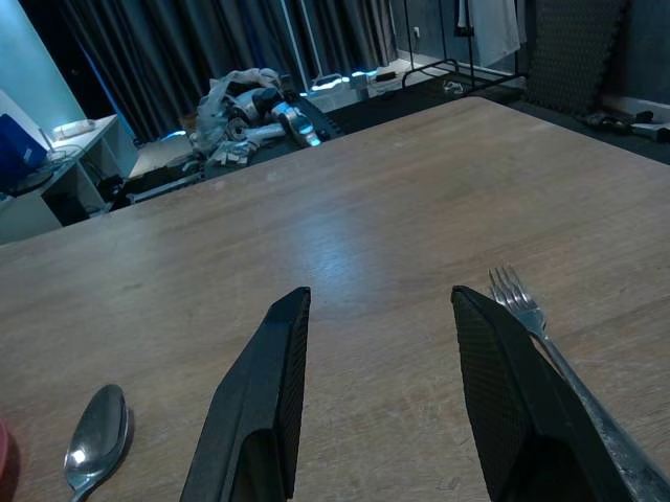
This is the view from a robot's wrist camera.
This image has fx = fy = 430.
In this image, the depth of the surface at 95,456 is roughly 257 millimeters.
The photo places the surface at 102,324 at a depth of 402 millimeters.
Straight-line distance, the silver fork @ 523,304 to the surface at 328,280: 157 millimeters.
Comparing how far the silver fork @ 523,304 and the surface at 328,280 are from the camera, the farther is the surface at 328,280.
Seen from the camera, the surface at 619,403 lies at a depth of 216 millimeters.
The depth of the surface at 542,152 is 462 millimeters.
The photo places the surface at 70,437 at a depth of 292 millimeters.
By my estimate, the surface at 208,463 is 62 millimeters from the camera.
